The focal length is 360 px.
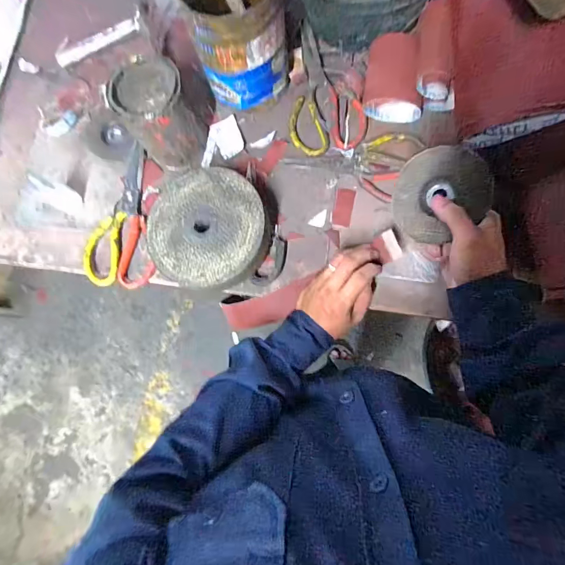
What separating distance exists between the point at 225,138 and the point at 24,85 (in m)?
0.364

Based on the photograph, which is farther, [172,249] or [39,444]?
[39,444]

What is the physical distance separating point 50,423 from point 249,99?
5.078 feet

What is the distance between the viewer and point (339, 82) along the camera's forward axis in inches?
21.49

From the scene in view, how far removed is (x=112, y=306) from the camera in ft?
4.878

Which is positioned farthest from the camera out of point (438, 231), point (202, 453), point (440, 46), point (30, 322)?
point (30, 322)

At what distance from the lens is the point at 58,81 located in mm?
610

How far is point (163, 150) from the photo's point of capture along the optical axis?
0.500 metres

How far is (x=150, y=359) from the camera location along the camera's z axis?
1463mm

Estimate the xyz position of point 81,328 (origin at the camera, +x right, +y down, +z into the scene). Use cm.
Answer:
(-83.9, 19.1, 151.2)

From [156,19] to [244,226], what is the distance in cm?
38.7

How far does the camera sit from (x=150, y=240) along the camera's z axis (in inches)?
19.72

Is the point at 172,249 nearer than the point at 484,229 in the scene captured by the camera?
No

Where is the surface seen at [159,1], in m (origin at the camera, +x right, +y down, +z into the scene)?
(-0.193, -0.440, 0.566)

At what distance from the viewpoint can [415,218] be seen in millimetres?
386

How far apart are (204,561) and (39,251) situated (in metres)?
0.519

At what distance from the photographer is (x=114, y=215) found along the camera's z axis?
54.3cm

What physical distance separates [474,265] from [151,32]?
1.956 feet

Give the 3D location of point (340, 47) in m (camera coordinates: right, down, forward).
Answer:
(0.090, -0.365, 0.560)

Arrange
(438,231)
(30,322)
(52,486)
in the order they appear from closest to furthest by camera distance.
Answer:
(438,231)
(52,486)
(30,322)

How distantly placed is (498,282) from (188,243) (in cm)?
42.8

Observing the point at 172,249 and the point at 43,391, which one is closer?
the point at 172,249

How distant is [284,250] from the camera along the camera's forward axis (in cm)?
51.6
